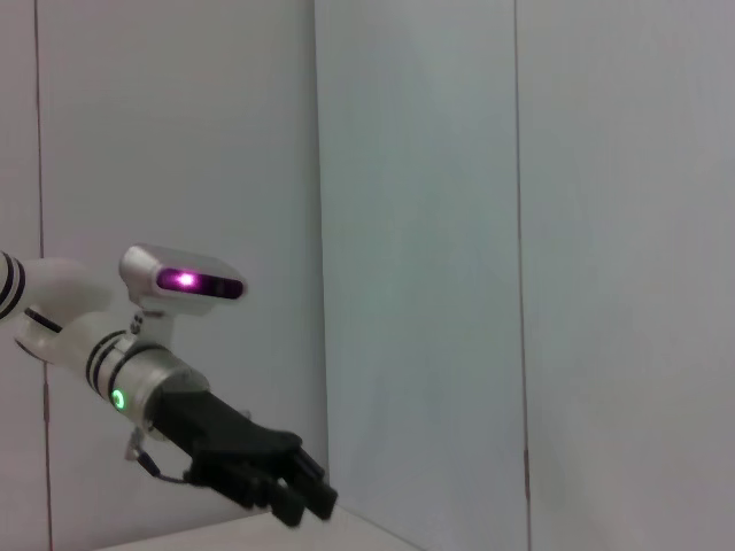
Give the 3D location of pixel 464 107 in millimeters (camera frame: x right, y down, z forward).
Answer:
(91, -175, 713)

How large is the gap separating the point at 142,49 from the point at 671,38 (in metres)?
0.646

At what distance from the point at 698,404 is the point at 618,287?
107mm

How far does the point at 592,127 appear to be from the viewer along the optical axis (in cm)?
57.6

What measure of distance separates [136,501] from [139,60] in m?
0.553

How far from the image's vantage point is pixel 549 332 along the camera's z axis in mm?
622

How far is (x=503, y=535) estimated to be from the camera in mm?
684

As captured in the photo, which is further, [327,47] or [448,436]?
[327,47]

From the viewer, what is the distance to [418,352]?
794mm

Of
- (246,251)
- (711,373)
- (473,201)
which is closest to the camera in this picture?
(711,373)

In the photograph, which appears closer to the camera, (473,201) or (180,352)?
(473,201)

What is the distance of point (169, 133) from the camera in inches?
35.58

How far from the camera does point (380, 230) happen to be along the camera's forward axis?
0.853m

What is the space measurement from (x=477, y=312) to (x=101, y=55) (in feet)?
1.843

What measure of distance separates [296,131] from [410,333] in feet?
1.191

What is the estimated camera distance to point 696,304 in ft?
1.646

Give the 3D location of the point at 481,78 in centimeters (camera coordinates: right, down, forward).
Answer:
(10.5, -19.8, 68.9)

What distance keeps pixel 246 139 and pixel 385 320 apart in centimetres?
32.4

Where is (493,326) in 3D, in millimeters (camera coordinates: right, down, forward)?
(116, 47, 685)

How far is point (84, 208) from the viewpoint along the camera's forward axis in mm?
853

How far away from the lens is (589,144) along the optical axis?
1.898 ft

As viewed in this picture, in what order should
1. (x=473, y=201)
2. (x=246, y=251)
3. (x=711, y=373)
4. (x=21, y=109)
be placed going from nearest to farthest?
(x=711, y=373) < (x=473, y=201) < (x=21, y=109) < (x=246, y=251)
